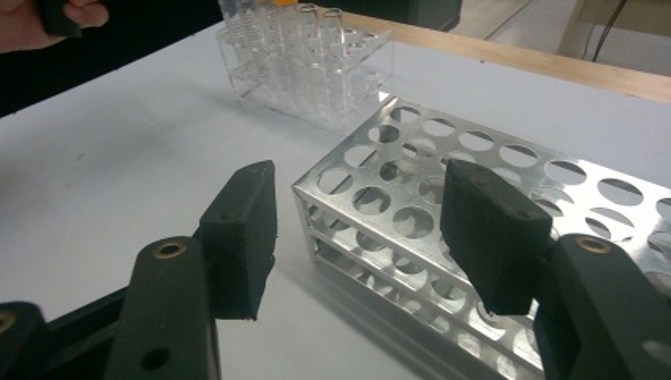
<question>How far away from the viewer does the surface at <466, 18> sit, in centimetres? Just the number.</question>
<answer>220.1</answer>
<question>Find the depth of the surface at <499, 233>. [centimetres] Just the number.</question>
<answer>7.8</answer>
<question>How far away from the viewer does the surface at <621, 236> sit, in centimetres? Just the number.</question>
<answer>14.3</answer>
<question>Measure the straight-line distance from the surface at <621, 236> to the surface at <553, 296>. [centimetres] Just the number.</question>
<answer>10.3</answer>
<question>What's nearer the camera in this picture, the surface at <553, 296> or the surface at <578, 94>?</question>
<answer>surface at <553, 296></answer>
